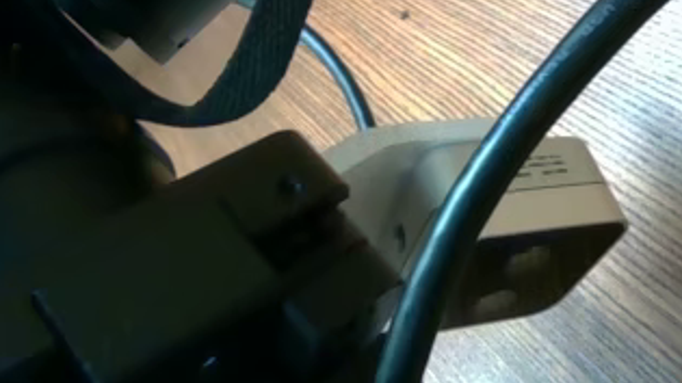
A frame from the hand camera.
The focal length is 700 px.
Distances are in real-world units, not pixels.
pixel (334, 22) → pixel (165, 174) length:
10.5 inches
pixel (14, 185) z distance from camera:
4.7 inches
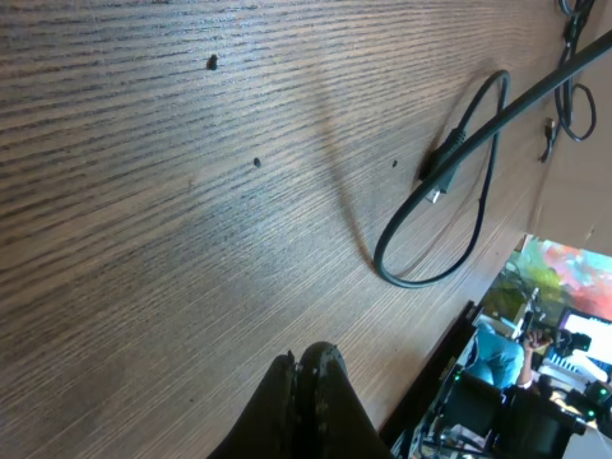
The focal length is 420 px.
pixel (270, 265) → pixel (59, 269) length:
3.3 inches
pixel (374, 335) z distance from camera:
12.1 inches
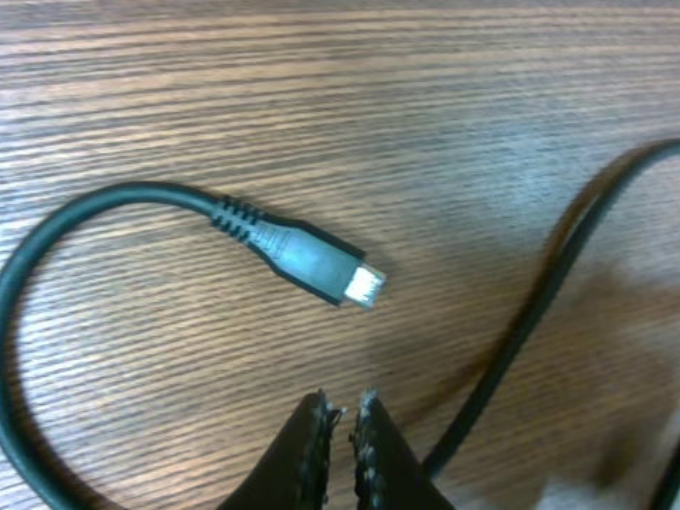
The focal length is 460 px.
pixel (165, 186) → pixel (347, 204) length:
1.9 inches
pixel (216, 65) z distance from camera:
4.7 inches
